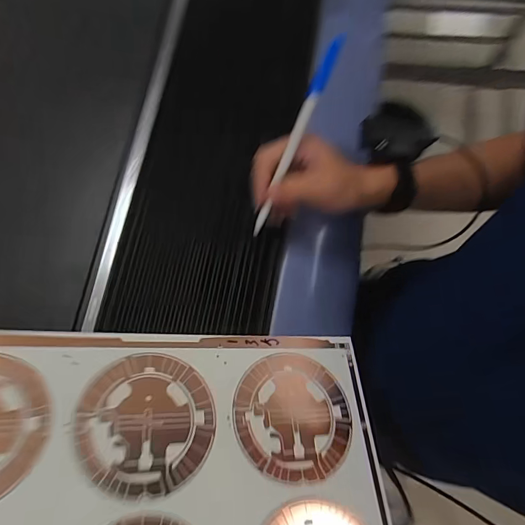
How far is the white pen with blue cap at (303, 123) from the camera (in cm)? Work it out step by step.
Opposite edges: (341, 33), (253, 233)
Physical size ~ 19.1 cm
Size in pixels = sqrt((341 - 253)**2 + (233 - 33)**2) = 219 px
Focal length ~ 390 px
Distance = focal length * physical size / size in pixels = 390 * 19.1 / 219 = 34.0 cm
